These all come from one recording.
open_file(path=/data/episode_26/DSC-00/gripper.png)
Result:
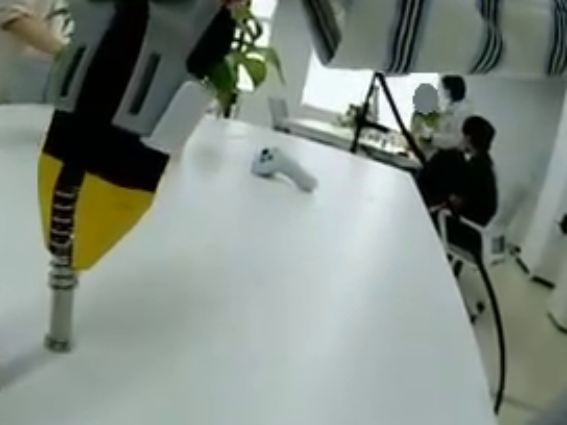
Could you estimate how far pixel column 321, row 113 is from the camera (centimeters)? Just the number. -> 547.6
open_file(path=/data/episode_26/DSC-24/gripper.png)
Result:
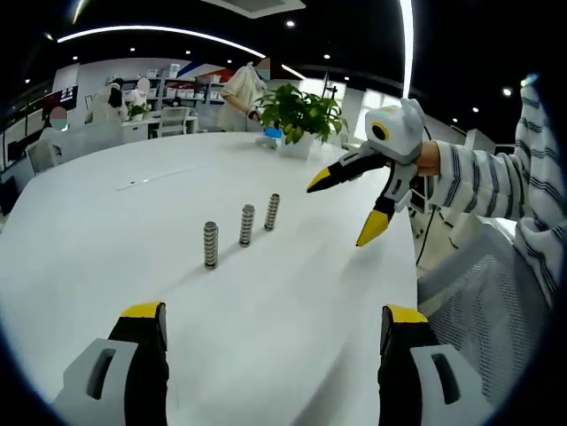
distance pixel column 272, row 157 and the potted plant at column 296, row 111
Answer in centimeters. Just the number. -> 21.2
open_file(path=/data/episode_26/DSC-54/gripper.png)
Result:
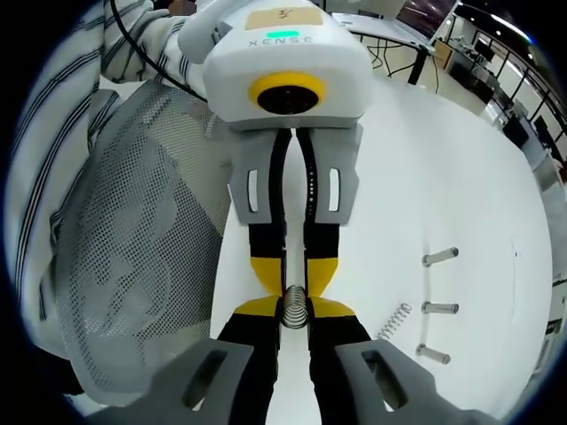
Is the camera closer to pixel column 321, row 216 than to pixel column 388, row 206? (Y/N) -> Y.
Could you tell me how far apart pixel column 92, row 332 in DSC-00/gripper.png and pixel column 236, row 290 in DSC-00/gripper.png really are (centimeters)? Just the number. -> 12.6
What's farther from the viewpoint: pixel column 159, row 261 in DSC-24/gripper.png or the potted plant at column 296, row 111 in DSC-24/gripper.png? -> potted plant at column 296, row 111 in DSC-24/gripper.png
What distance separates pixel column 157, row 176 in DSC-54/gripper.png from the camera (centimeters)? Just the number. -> 17.8
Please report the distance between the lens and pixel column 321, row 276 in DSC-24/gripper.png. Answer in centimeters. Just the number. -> 22.8
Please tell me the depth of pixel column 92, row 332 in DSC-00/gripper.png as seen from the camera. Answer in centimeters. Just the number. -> 22.3
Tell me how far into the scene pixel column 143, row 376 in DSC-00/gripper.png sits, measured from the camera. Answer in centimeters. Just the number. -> 20.2
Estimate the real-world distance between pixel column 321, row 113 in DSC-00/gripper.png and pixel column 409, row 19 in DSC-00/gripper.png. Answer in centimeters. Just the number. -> 542.0
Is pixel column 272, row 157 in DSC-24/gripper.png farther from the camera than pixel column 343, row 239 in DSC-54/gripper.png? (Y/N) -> Y.
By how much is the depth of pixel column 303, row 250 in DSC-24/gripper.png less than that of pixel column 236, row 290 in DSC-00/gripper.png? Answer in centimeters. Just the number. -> 6.2
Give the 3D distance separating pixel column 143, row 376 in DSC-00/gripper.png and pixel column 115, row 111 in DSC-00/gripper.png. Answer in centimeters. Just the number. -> 12.9
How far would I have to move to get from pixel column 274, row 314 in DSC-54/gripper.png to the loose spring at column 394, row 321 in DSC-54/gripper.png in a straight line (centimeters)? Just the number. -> 17.3
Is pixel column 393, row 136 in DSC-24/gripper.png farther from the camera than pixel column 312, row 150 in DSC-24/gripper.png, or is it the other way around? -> pixel column 312, row 150 in DSC-24/gripper.png
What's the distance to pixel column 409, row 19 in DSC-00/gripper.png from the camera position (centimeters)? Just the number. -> 19.8
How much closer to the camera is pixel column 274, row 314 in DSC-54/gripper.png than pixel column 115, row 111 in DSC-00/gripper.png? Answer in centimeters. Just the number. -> 8.8
